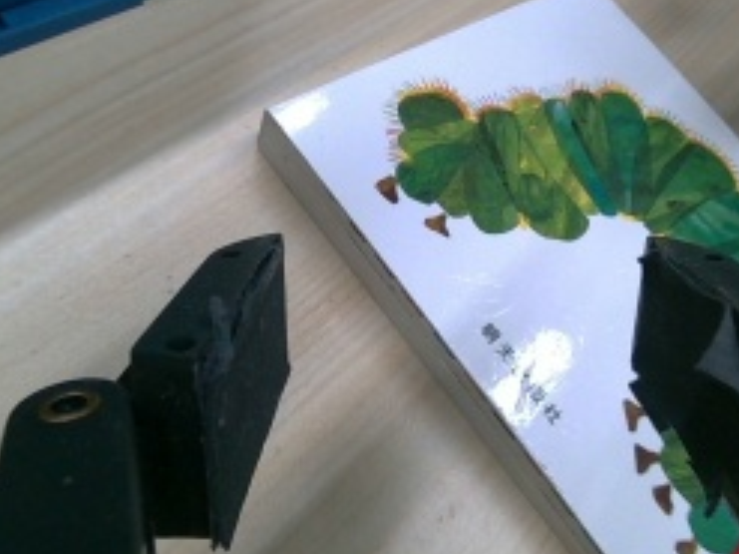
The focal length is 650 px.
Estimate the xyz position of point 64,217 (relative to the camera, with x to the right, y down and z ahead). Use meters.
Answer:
(-0.066, -0.013, 0.144)

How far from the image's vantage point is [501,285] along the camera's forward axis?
148mm

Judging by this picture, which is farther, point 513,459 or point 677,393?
point 513,459

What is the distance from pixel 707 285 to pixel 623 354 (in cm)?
7.8

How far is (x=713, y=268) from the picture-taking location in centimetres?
8.0

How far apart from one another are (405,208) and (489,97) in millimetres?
45

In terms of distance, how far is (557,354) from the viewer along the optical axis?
145 millimetres

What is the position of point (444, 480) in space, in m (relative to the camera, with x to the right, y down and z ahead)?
(0.016, 0.044, 0.142)

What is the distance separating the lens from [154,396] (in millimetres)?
68

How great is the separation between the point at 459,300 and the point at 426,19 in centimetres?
10.3

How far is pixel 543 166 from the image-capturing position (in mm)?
166

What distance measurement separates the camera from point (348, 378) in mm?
146

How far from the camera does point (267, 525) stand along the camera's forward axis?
129 mm

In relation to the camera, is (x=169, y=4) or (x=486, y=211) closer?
(x=486, y=211)

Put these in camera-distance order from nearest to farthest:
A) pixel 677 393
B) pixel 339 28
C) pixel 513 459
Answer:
pixel 677 393
pixel 513 459
pixel 339 28

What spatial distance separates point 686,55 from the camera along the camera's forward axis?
9.08 inches

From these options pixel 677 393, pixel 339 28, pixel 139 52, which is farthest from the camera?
pixel 339 28

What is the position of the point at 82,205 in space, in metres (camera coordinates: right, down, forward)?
(-0.063, -0.016, 0.146)

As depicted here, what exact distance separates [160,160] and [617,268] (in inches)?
4.51

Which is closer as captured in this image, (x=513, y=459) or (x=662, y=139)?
(x=513, y=459)

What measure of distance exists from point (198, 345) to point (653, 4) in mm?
240

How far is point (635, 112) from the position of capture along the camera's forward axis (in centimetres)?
18.5

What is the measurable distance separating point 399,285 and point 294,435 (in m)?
0.038
